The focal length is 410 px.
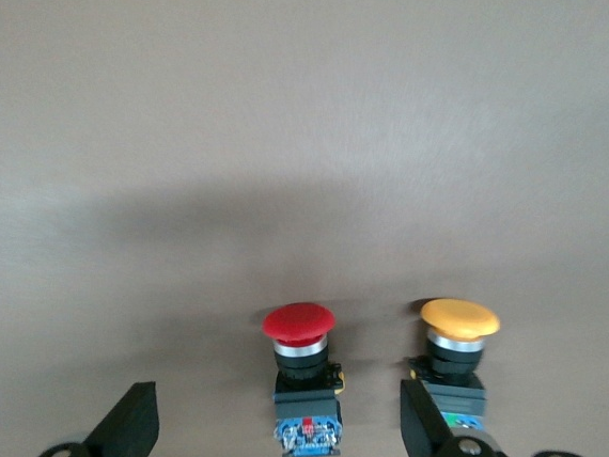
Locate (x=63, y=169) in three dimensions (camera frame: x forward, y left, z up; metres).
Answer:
(0.228, 0.133, 0.033)

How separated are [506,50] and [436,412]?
0.613 ft

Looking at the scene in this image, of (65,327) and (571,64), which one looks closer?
(571,64)

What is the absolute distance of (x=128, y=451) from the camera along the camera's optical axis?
12.3 cm

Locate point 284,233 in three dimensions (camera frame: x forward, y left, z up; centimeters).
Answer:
(22.9, 1.1, -0.3)

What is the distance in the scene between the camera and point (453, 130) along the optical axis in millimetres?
220

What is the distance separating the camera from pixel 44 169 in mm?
229

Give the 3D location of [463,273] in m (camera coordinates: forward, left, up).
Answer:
(0.229, -0.088, -0.025)

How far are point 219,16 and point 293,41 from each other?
4.0 centimetres

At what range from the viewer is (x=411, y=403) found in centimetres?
13.0

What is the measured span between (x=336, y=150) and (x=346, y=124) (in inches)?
0.57

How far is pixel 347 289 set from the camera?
0.763ft

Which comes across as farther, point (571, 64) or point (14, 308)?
point (14, 308)

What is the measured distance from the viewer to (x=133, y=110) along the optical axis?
0.734ft

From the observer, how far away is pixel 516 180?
222mm

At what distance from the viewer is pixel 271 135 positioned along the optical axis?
22.3 centimetres

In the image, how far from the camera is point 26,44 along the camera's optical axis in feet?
0.726

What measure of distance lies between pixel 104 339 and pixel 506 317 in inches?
9.15

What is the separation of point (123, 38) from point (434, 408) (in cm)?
22.7

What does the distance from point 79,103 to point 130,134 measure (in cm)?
3.2
